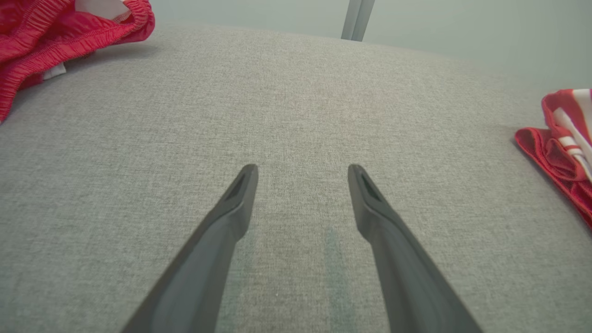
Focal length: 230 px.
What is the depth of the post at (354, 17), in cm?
66.1
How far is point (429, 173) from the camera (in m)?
0.17
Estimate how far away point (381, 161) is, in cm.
17.1
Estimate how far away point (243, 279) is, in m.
0.12
